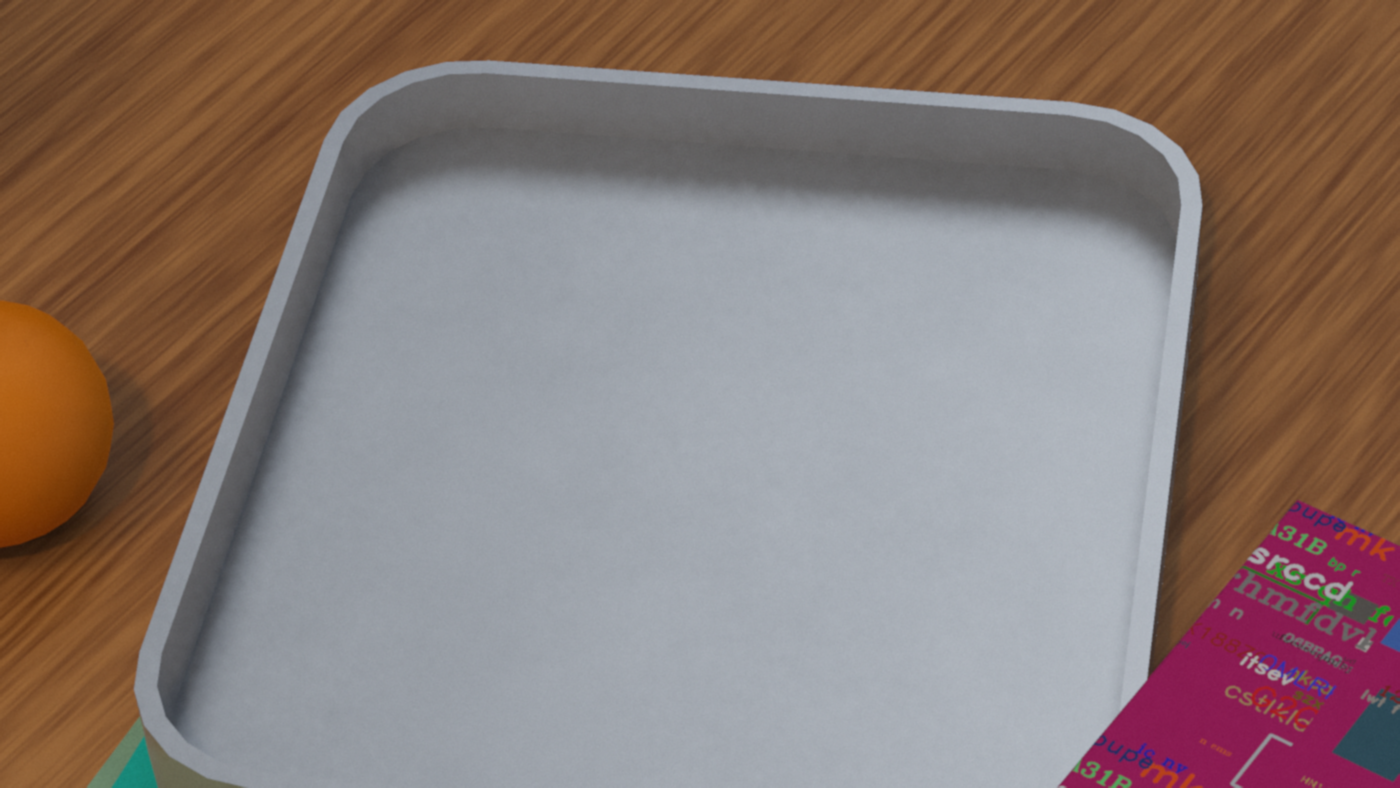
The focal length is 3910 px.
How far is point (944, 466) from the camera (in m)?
0.94
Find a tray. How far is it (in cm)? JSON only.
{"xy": [689, 444], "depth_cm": 95.4}
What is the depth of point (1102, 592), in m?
0.91
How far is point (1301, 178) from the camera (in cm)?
101.8
